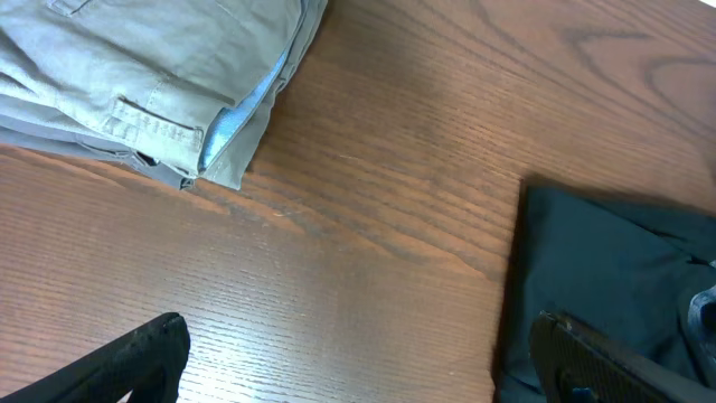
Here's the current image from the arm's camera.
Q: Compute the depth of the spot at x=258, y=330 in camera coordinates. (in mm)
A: approx. 275 mm
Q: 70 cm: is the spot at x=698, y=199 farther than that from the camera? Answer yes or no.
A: no
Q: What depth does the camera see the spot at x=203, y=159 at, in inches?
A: approx. 8.7 in
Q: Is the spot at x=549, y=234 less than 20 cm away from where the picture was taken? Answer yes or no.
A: no
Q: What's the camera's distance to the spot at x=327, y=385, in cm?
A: approx. 28.3 cm
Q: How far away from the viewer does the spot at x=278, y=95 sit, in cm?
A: approx. 29.2 cm
